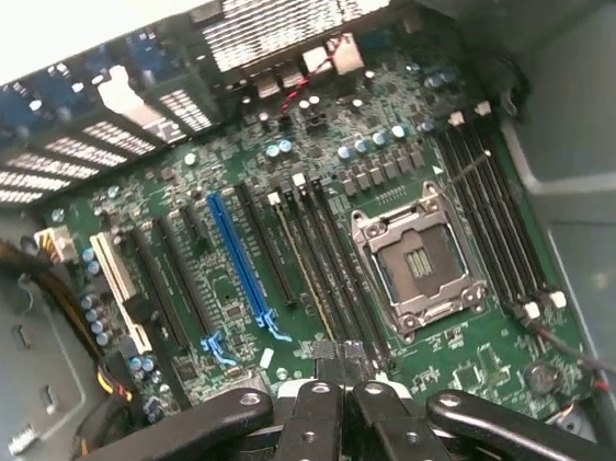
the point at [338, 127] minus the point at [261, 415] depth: 0.21 m.
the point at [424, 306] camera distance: 0.30 m.
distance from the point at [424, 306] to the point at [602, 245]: 0.11 m.
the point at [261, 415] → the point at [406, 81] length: 0.27 m.
